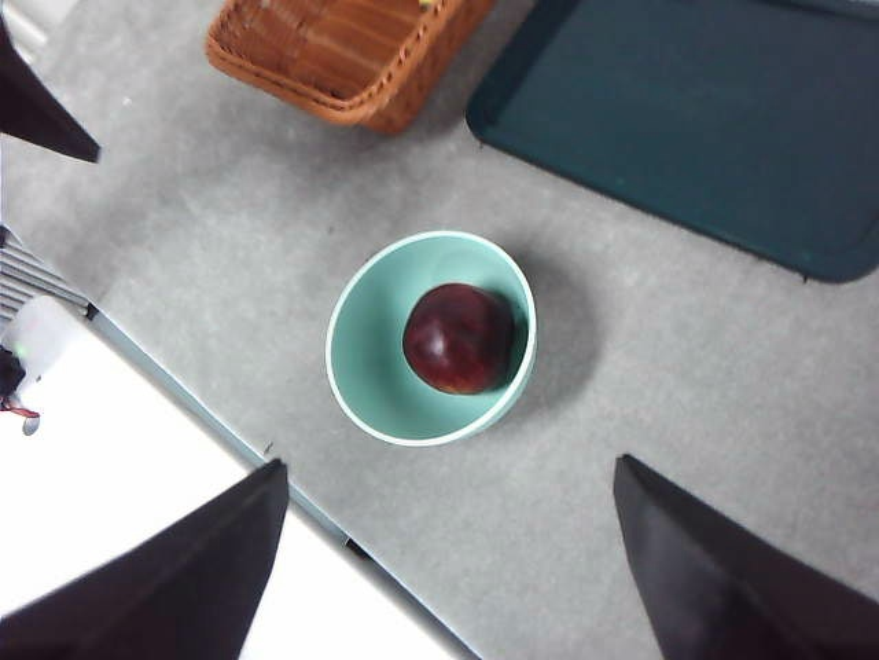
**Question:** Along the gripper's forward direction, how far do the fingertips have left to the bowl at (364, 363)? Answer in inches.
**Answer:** Around 8.6 inches to go.

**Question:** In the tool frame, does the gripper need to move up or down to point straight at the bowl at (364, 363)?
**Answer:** In gripper coordinates, pointing straight at the bowl at (364, 363) requires the gripper to move down.

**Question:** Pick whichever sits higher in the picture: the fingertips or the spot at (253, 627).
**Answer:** The fingertips are higher in the picture.

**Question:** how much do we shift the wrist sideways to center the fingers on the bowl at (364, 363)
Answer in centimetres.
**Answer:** Roughly 5.0 centimetres to the left for the bowl at (364, 363).

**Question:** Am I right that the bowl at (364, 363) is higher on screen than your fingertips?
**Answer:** Yes.

